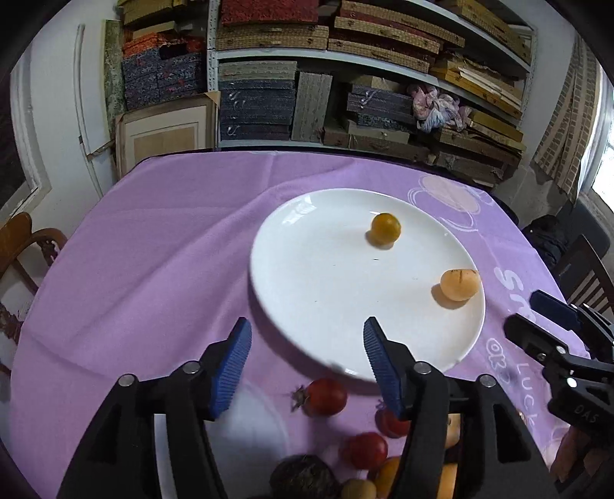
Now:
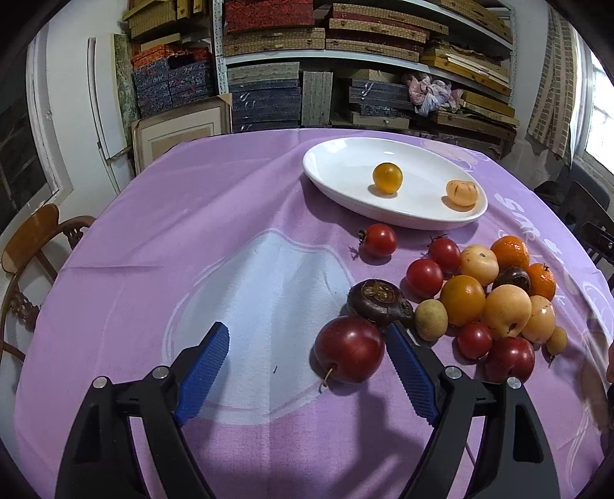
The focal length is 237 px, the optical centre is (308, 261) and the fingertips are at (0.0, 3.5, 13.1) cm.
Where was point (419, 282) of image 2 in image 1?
[358, 457]
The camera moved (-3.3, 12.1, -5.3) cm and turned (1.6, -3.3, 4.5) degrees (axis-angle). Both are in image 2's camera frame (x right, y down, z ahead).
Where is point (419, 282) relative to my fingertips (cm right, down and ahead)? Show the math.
In image 1: (358, 457)
Lens distortion: too large to triangulate
Depth by eye: about 16.6 cm
Right of the camera: about 8.5 cm
Down from the camera: about 1.6 cm
Offset = (right, down, depth) - fingertips = (8.5, 1.6, 16.6) - (0.0, 3.5, 13.1) = (8.5, -1.9, 3.5) cm
Would closing now pinch that exact spot? no
